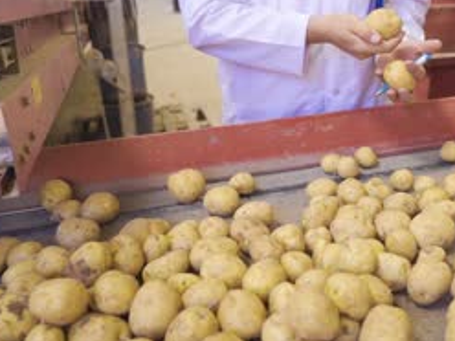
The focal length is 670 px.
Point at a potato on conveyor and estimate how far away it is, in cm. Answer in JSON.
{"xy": [98, 334], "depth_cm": 72.6}
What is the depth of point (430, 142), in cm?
96.3
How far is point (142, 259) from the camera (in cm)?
79.2
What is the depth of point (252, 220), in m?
0.828
